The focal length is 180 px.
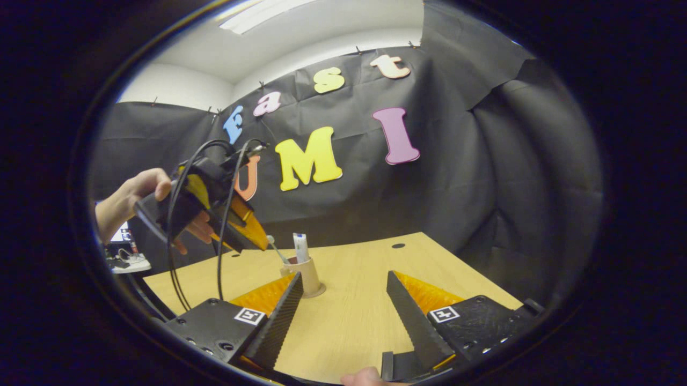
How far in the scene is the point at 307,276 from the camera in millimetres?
368

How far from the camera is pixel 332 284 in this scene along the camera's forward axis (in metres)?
0.407

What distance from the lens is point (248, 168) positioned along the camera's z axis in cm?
95.4

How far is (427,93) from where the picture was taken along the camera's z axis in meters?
0.635

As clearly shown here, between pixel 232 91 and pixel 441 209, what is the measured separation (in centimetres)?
256.1

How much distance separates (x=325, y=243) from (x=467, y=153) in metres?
0.819

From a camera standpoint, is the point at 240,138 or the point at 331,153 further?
the point at 240,138

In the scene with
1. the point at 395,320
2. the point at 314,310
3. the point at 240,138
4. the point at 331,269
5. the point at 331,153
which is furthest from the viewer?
the point at 240,138

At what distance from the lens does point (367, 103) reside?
29.78 inches

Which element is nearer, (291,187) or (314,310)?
(314,310)

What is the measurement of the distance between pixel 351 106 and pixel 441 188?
2.100 ft

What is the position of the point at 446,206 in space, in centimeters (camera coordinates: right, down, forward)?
(43.5, 4.1, 64.7)

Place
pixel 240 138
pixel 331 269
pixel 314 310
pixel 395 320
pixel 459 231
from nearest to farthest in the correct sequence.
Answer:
pixel 395 320 < pixel 314 310 < pixel 331 269 < pixel 459 231 < pixel 240 138

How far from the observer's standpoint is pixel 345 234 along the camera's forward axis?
2.582 ft

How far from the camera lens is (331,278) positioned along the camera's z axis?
44.8 cm

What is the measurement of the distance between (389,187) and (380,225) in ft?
0.649

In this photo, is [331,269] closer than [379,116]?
Yes

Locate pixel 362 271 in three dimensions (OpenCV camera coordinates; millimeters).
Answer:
(52, 245, 467)

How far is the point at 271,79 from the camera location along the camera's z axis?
1.001 m

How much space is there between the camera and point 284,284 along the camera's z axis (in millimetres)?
119

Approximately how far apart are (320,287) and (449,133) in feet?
2.737

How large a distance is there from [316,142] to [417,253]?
0.733m

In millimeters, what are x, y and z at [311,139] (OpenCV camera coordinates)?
(-176, -353, 844)
